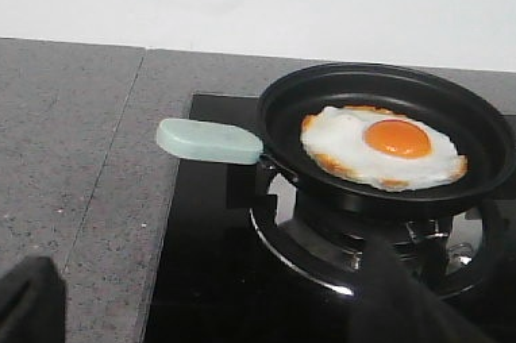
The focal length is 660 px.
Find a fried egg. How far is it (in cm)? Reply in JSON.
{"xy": [365, 145], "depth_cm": 42.9}
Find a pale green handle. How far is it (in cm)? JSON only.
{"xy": [185, 138], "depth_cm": 34.7}
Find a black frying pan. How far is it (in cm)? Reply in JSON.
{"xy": [431, 99], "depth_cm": 47.6}
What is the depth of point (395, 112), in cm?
47.9
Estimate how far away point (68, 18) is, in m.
0.704
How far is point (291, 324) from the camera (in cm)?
39.7
